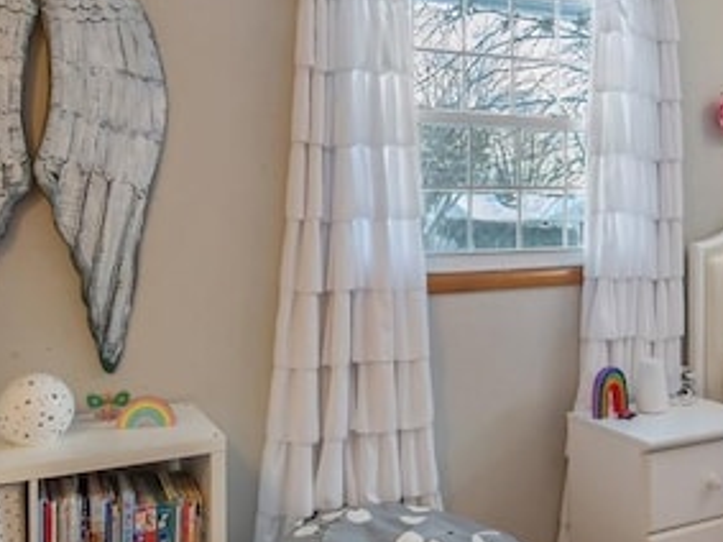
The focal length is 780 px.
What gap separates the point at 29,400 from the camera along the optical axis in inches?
71.1

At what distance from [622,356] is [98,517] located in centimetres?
163

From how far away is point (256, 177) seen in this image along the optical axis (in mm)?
2197

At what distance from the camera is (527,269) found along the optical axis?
2514 millimetres

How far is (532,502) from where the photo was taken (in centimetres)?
257

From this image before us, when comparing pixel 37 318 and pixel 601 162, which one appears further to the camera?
pixel 601 162

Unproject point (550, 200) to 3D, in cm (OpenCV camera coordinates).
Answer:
(65, -24, 260)

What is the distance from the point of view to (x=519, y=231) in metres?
2.57

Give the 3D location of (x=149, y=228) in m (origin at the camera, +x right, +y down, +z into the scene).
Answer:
(-0.53, -0.11, 2.12)

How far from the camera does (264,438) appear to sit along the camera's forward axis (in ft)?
7.38

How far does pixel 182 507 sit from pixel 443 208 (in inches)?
45.3

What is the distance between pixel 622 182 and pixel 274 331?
1.21 meters

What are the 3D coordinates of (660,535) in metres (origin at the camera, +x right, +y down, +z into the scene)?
(0.85, 0.75, 2.18)

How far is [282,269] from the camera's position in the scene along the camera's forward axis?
2.19 m

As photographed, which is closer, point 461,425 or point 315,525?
point 315,525

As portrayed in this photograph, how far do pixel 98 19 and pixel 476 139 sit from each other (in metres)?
1.14

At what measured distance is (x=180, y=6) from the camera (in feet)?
6.93

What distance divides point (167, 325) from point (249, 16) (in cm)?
85

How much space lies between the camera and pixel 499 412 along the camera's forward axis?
2.51 meters

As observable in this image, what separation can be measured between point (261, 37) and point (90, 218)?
0.65m
